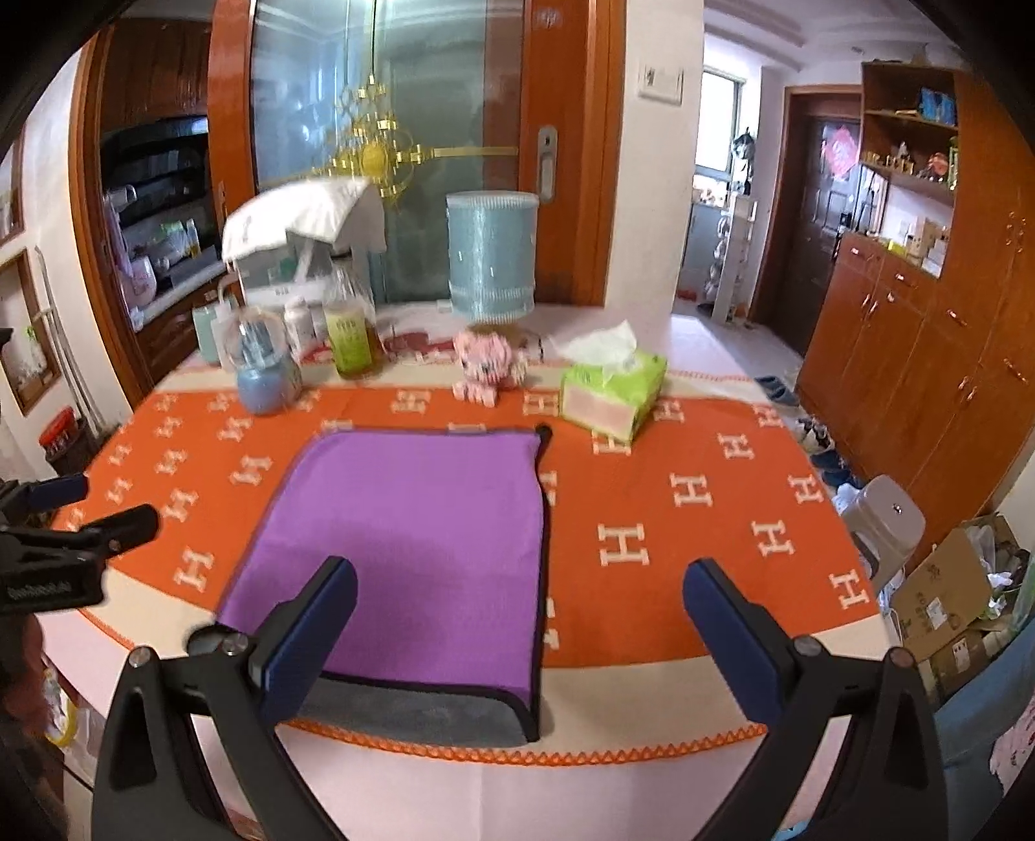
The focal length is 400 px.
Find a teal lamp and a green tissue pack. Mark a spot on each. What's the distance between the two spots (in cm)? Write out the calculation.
Teal lamp: pixel (490, 223), depth ~ 48.2 cm
Green tissue pack: pixel (609, 401), depth ~ 44.7 cm
Offset in the image plane ~ 29.1 cm
Depth offset = 48.2 - 44.7 = 3.5 cm
Straight-line distance = sqrt(offset in the image plane**2 + depth offset**2) = sqrt(29.1**2 + 3.5**2) = 29.3 cm
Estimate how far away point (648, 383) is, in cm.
45.7
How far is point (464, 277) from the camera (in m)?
0.546
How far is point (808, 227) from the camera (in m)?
2.068
